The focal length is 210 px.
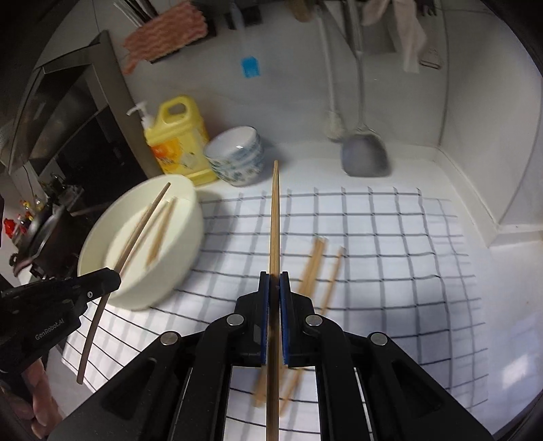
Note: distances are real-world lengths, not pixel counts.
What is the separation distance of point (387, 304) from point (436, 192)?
274 mm

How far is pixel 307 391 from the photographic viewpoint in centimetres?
17.5

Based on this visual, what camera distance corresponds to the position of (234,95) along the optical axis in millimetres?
376

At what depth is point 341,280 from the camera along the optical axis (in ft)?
0.847

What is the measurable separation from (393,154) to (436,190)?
0.136m

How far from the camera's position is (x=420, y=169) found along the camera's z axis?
0.374m

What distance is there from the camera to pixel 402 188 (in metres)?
0.305

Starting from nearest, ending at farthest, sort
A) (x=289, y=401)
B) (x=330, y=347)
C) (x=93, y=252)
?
(x=330, y=347)
(x=289, y=401)
(x=93, y=252)

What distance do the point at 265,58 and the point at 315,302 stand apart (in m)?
0.437

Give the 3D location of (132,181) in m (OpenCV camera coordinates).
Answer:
(-0.400, -0.144, 0.487)

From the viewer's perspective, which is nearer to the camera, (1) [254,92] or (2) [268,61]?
(2) [268,61]

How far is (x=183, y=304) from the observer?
274 millimetres

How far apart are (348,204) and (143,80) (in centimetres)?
55.2

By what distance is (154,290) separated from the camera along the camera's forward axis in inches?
9.95

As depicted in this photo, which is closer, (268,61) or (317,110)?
(268,61)

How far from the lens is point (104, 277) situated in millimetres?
132

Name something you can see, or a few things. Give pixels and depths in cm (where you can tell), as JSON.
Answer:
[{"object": "checked cloth", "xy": [390, 244], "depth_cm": 27.3}, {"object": "loose chopsticks", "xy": [313, 267], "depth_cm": 27.6}, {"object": "counter wall", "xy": [481, 210]}]

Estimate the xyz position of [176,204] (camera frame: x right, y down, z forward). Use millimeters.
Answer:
(-202, -57, 406)
